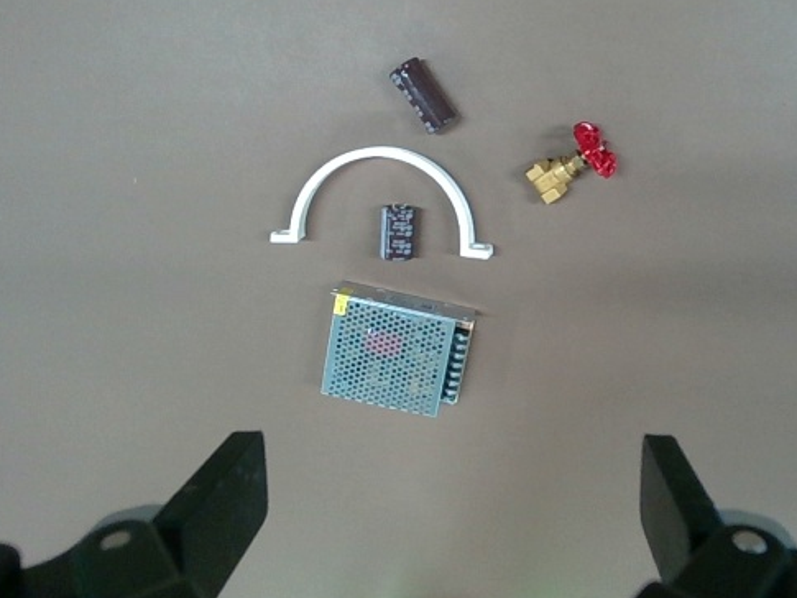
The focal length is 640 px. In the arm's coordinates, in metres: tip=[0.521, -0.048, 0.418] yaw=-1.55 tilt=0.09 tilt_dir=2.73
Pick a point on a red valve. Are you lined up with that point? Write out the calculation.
Red valve: pixel (598, 156)
Spot straight below the gripper: (499, 219)
Offset right in the image ≈ 0.083 m
Offset up in the image ≈ 0.058 m
Image right, in the arm's axes = (cos(yaw), sin(yaw)) = (cos(-1.55), sin(-1.55)) = (0.021, -1.000)
Image up, in the arm's axes = (-sin(yaw), cos(yaw)) = (1.000, 0.021)
Move = offset right · image right + offset up · image up = 0.083 · (0.021, -1.000) + 0.058 · (1.000, 0.021) = (0.060, -0.082) m
Goal = tip + move = (0.521, -0.048) + (0.060, -0.082) = (0.581, -0.130) m
Length of the move = √(0.060² + (-0.082)²) = 0.102 m
Lined up (within 0.02 m)? 0.102 ≥ 0.02, so no
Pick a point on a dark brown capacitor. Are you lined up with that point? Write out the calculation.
Dark brown capacitor: pixel (413, 78)
Spot straight below the gripper: (499, 219)
Offset right in the image ≈ -0.070 m
Offset up in the image ≈ 0.126 m
Image right, in the arm's axes = (cos(yaw), sin(yaw)) = (cos(-1.55), sin(-1.55)) = (0.021, -1.000)
Image up, in the arm's axes = (-sin(yaw), cos(yaw)) = (1.000, 0.021)
Move = offset right · image right + offset up · image up = -0.070 · (0.021, -1.000) + 0.126 · (1.000, 0.021) = (0.125, 0.073) m
Goal = tip + move = (0.521, -0.048) + (0.125, 0.073) = (0.646, 0.025) m
Length of the move = √(0.125² + 0.073²) = 0.145 m
Lined up (within 0.02 m)? 0.145 ≥ 0.02, so no
